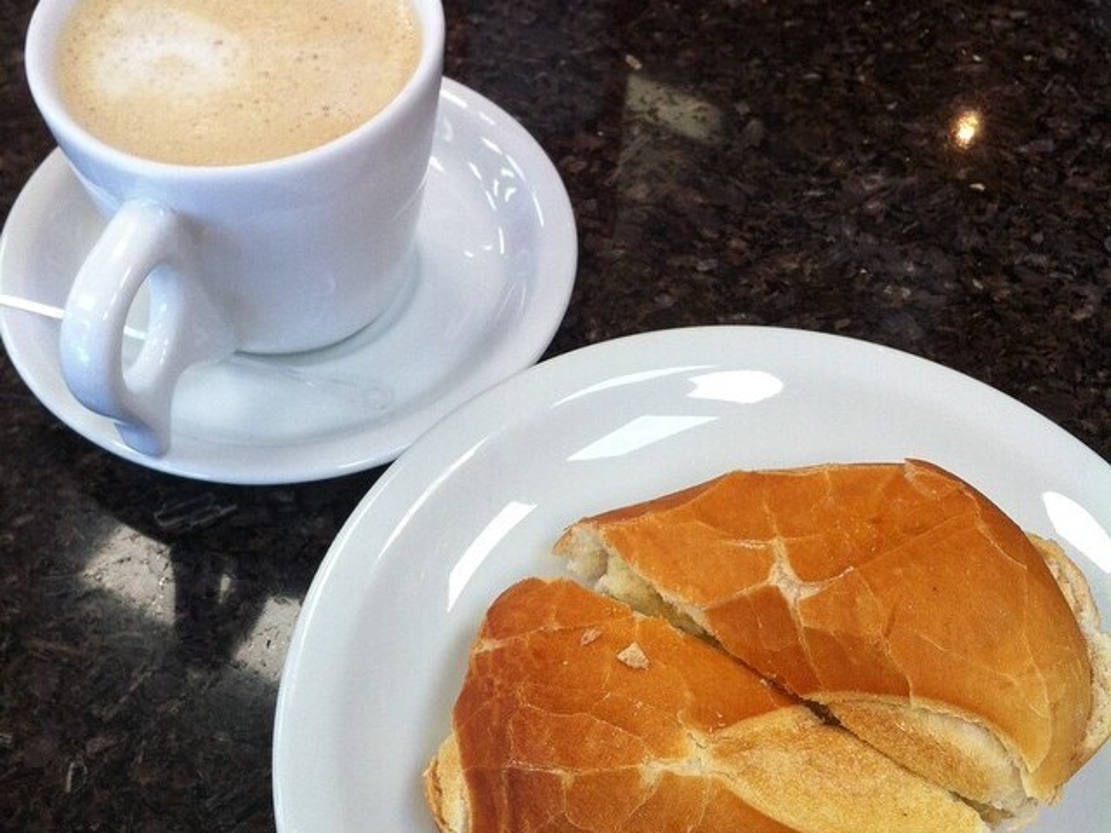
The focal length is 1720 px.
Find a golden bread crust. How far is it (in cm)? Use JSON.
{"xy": [874, 601], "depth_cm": 32.2}
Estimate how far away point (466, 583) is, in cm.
36.2
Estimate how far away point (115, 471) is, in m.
0.390
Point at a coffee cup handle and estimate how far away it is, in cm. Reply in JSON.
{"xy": [165, 328], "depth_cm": 35.7}
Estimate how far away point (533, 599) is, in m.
0.337
